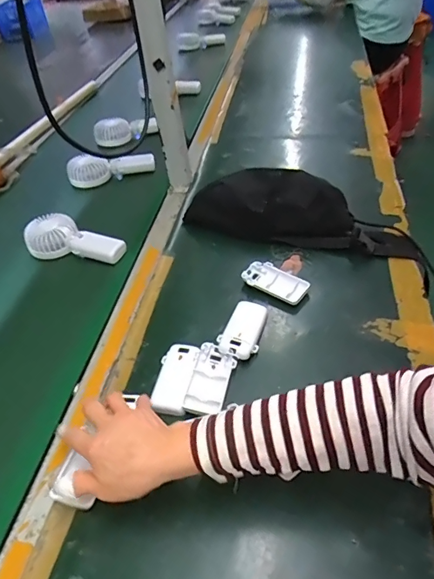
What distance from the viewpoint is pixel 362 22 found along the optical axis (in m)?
2.323

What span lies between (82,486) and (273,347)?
27.6 centimetres

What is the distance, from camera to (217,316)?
0.589 m

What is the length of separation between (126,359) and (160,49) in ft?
1.693

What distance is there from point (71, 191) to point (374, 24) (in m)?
2.215

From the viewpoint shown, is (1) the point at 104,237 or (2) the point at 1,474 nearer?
(2) the point at 1,474

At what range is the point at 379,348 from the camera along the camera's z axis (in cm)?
53.8

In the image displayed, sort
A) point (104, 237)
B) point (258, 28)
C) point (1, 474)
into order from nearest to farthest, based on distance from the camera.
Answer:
point (1, 474), point (104, 237), point (258, 28)

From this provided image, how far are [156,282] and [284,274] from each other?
0.195m

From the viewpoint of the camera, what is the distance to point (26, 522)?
16.37 inches

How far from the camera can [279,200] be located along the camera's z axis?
2.324ft

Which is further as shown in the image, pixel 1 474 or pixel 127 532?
pixel 1 474

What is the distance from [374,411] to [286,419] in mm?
69

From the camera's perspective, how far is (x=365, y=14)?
7.549ft

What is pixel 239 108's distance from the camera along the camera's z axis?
1.178 m

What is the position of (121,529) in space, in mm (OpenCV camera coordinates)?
(-90, 226, 403)

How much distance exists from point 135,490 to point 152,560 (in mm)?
70

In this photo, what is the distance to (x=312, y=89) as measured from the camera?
1.781 m

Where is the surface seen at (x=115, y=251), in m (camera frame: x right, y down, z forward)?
(-0.170, -0.064, 0.715)

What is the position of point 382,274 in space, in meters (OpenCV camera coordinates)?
(0.246, -0.022, 0.637)

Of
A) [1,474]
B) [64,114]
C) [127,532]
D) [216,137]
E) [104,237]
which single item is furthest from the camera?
[64,114]

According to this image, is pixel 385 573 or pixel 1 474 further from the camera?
pixel 1 474

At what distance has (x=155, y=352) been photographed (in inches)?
22.21
